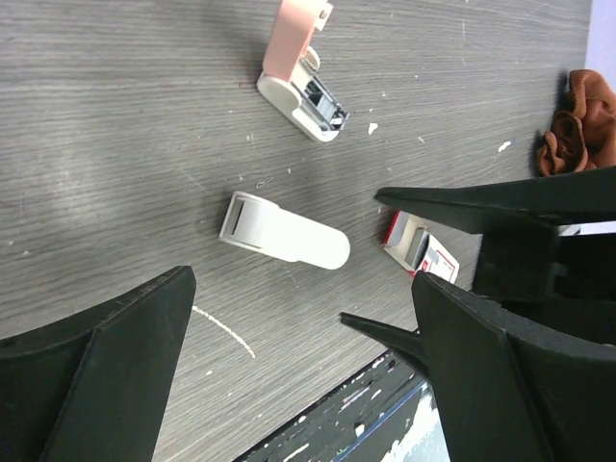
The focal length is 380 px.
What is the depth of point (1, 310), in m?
0.148
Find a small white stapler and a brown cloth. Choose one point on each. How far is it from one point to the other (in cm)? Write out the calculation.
Small white stapler: at (260, 226), depth ≈ 18.9 cm
Brown cloth: at (580, 141), depth ≈ 48.5 cm
Offset across the image ≈ 39.6 cm
Depth offset = 48.5 - 18.9 = 29.6 cm
Straight-line distance = √(offset across the image² + depth offset²) = √(39.6² + 29.6²) = 49.4 cm
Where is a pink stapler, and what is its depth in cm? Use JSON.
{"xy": [290, 84], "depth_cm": 19.3}
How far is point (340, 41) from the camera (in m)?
0.243
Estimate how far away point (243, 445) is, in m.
0.241
